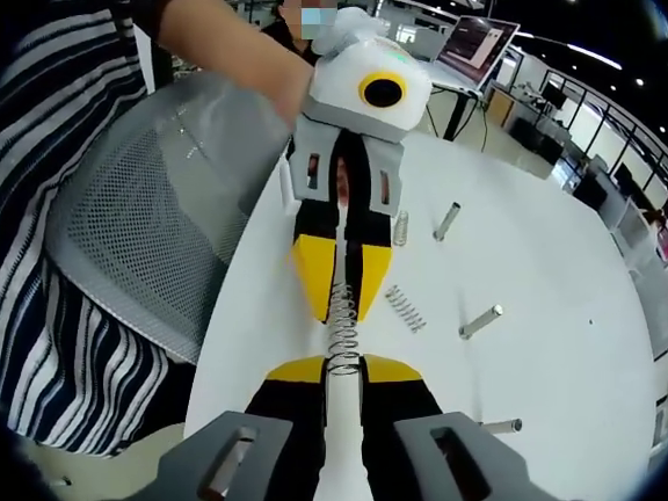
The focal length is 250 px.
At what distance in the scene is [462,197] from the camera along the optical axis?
0.378m

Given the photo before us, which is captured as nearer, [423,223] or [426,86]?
[426,86]

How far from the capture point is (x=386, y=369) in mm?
89

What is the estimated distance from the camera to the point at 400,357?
0.203 metres

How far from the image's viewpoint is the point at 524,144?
3.218m

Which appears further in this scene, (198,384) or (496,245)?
(496,245)

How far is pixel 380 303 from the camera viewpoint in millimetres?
238

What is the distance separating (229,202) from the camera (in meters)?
0.303

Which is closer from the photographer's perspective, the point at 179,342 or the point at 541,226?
the point at 179,342

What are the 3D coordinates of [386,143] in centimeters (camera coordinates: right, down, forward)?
(3.8, -7.7, 16.2)

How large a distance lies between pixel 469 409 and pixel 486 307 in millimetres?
123

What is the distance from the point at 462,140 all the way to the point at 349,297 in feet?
10.694

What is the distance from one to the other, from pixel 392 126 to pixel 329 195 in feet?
0.206

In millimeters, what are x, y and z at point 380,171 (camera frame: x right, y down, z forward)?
(32, -54, 159)

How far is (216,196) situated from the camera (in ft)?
0.933

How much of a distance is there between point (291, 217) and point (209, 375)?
20.0 centimetres

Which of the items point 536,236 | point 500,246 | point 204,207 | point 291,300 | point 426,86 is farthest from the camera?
point 536,236

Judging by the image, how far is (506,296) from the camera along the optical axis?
0.850 ft

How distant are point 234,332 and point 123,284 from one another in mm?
107

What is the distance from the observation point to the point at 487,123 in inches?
137.65

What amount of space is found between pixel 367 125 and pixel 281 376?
0.491 feet

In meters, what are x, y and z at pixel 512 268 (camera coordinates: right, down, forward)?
(0.260, 0.026, 0.291)

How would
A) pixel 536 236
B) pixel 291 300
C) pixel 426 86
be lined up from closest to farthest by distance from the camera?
pixel 426 86 → pixel 291 300 → pixel 536 236
